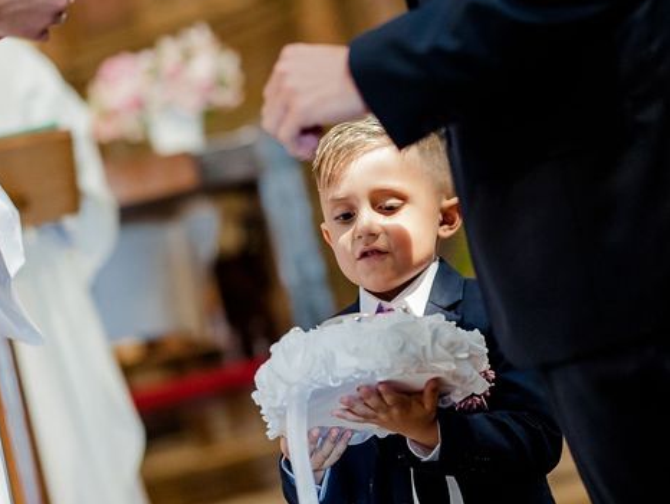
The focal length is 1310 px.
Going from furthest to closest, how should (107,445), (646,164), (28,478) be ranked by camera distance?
1. (107,445)
2. (28,478)
3. (646,164)

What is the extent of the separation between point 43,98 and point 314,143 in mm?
3009

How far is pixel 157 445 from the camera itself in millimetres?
7316

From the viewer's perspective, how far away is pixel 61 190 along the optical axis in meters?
3.36

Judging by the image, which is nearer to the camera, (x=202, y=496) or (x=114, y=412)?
(x=114, y=412)

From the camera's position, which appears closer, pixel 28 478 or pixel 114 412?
pixel 28 478

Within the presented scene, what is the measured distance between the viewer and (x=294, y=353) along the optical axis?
157cm

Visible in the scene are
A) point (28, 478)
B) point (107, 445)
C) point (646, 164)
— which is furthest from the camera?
point (107, 445)

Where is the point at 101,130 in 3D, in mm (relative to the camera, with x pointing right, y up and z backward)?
(-1138, 592, -6397)

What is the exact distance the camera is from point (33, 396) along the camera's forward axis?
13.5 ft

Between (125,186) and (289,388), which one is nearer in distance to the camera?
(289,388)

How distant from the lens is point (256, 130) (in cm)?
642

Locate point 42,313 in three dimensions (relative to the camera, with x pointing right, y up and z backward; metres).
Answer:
(-0.91, -0.19, -4.09)

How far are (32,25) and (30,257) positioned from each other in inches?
103

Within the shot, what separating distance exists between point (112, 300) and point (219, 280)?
0.54m

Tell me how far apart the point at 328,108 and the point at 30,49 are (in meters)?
3.25

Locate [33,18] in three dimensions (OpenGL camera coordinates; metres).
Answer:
(-0.36, 0.28, -1.58)

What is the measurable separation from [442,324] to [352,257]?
0.27 meters

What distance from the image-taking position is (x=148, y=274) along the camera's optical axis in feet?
21.2

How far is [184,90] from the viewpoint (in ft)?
21.0

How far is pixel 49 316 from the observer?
13.5 ft

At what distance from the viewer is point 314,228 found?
5.98 meters

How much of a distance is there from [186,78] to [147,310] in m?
1.15
